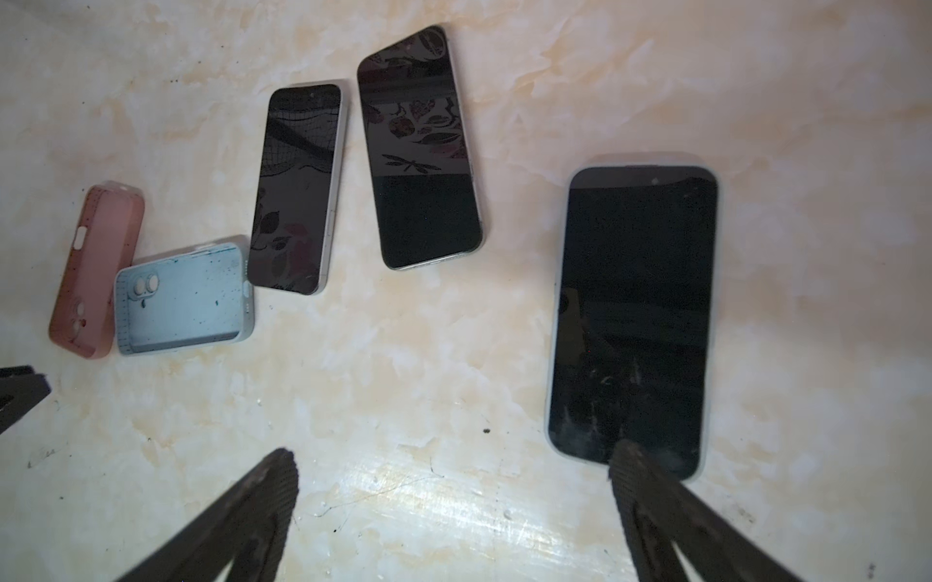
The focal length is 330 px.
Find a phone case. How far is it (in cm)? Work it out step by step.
Location: (111, 213)
Edges: (75, 353), (118, 184)
Apparent size = sqrt((118 - 75)^2 + (353 - 184)^2) = 174 px
Real size: about 15.8 cm
Depth = focal length * real size / apparent size = 330 * 15.8 / 174 = 30.0 cm
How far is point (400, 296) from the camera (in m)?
0.220
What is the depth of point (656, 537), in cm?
7.9
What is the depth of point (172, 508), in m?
0.267
